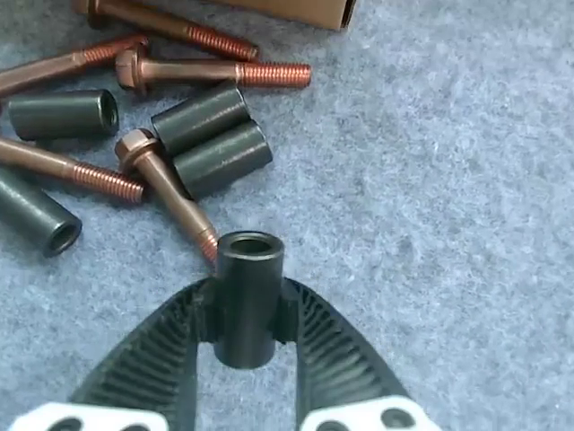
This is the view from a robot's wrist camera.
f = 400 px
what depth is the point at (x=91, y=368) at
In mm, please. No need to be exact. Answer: 149 mm
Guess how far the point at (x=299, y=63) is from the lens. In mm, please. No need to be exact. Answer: 168 mm
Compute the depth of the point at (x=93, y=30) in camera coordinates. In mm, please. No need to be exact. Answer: 169 mm
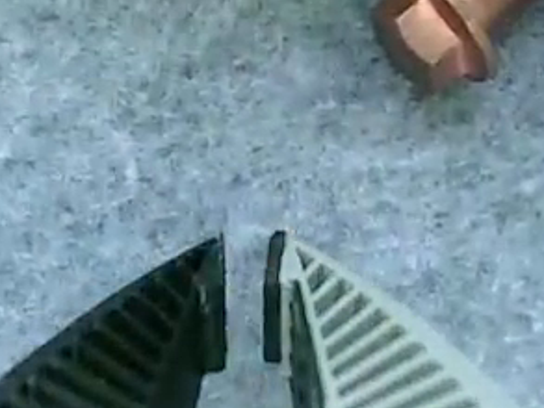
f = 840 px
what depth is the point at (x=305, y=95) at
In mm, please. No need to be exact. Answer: 127 mm
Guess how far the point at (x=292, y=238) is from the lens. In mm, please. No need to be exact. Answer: 124 mm
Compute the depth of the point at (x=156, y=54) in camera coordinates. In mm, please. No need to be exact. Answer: 127 mm
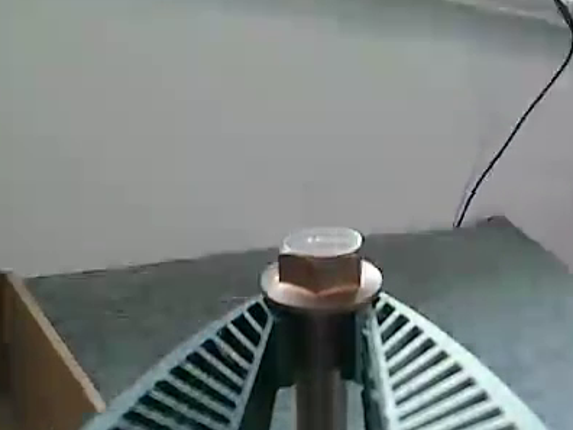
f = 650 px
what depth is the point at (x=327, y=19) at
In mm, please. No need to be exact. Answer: 497 mm
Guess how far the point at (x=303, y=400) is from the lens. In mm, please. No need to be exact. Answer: 122 mm
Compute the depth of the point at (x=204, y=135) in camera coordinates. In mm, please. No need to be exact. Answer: 484 mm
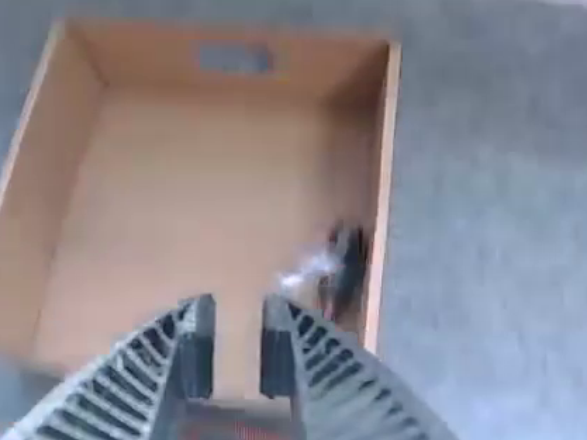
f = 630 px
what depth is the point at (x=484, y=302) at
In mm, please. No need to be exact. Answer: 336 mm
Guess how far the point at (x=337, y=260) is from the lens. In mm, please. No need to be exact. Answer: 346 mm
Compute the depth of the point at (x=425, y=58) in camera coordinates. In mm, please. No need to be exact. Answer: 388 mm
